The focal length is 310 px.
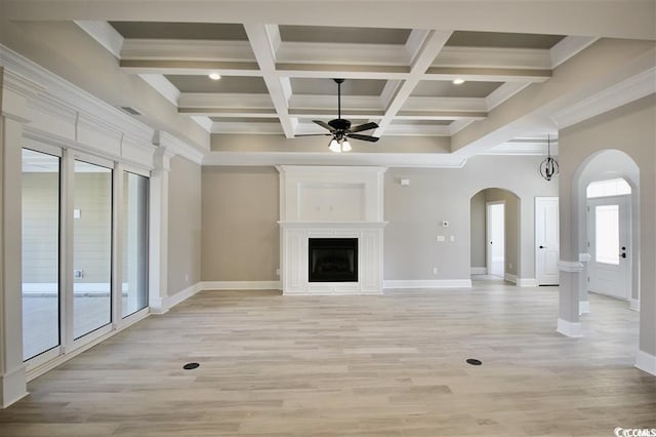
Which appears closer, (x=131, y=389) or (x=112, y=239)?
(x=131, y=389)

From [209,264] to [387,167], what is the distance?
170 inches

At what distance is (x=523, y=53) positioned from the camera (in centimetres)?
323

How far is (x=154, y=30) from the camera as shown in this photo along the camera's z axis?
9.32 ft

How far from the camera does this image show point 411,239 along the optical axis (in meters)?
6.74

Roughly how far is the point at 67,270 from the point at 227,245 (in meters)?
3.33

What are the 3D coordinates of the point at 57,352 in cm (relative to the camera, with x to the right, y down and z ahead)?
(-273, 135, 311)

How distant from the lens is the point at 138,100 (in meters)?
3.46

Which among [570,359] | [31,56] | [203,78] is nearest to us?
[31,56]

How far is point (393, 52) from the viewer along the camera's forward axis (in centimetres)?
312

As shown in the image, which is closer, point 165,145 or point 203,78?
point 203,78

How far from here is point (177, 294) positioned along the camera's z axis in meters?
5.41

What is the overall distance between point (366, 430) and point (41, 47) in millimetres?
3628

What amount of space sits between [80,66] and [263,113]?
2209 mm

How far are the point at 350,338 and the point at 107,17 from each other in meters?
3.73

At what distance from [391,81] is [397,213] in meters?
3.41

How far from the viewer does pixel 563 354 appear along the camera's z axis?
332 cm

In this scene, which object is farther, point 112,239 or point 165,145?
point 165,145

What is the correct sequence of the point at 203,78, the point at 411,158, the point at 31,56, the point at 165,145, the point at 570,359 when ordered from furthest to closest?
the point at 411,158 → the point at 165,145 → the point at 203,78 → the point at 570,359 → the point at 31,56

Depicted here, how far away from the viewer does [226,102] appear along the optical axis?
14.4 feet

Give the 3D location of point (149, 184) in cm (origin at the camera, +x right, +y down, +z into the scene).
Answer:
(-281, -54, 482)

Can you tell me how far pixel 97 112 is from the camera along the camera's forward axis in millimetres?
3443

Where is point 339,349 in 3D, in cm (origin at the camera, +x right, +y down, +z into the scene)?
(13, 146, 345)
